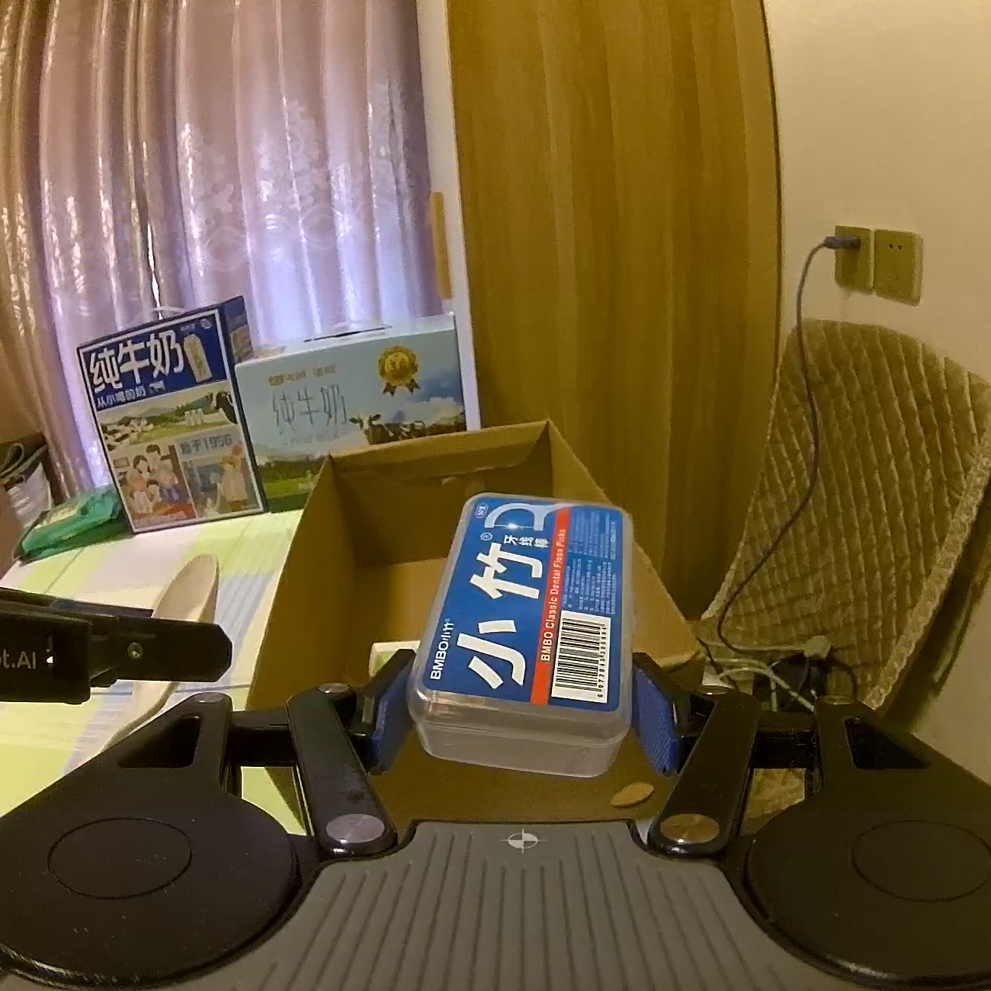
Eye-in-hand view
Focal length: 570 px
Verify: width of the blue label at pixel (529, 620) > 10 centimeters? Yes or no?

No

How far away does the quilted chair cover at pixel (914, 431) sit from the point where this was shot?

52.5 centimeters

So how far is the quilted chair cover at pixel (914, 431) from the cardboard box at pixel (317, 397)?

69.4 centimeters

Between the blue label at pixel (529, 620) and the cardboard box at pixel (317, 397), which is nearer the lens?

The blue label

